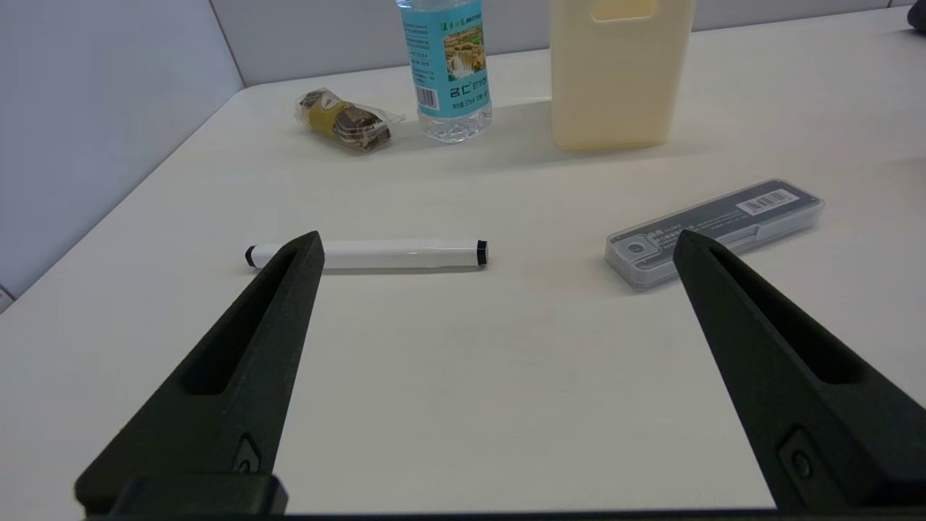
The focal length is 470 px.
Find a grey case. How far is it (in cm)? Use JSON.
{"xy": [715, 221], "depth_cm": 26.1}
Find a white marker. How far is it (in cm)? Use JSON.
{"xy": [366, 254], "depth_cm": 28.2}
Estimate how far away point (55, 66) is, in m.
0.355
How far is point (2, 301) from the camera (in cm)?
30.7
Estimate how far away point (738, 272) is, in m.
0.101
